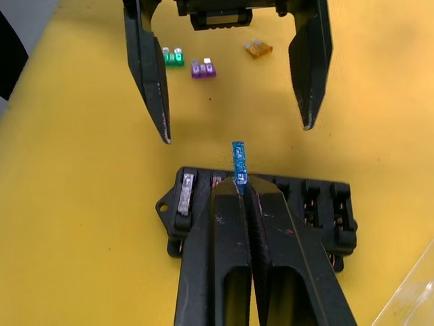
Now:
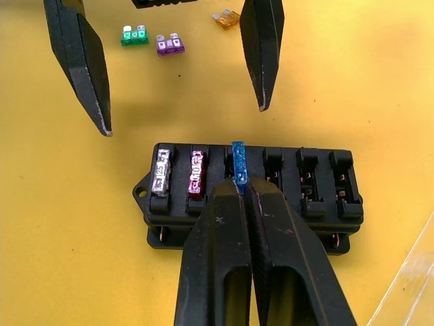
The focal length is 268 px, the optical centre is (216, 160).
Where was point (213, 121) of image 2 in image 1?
hidden
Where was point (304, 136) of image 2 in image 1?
[318, 167]
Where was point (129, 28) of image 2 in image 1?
[167, 50]
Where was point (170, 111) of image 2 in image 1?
[200, 132]
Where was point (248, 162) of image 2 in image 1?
hidden
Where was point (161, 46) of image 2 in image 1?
[195, 70]
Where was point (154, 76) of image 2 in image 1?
[188, 97]
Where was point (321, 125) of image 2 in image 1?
[334, 158]
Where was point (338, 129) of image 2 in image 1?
[349, 163]
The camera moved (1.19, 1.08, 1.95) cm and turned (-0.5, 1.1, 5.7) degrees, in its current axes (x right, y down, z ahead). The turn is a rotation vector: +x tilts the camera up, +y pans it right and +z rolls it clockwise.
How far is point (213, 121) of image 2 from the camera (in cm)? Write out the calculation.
Match in image 1: hidden, so can't triangulate
Depth by eye ≈ 16.1 cm
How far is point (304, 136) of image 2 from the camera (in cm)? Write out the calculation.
Match in image 1: (318, 167)
Lens distortion: small
With the camera's turn undone = (318, 167) rotated by (0.5, -1.1, -5.7) degrees = (312, 155)
Disparity in y = 155 - 136 = 19 px
Pixels from centre = 155 - 160 = -5 px
Depth = (focal length × move down - pixels from centre × move ahead) / disparity = (268 × 1.08 - (-5) × 1.95) / 19 = (289.44 - (-9.75)) / 19 = 299.19 / 19 = 15.7 cm
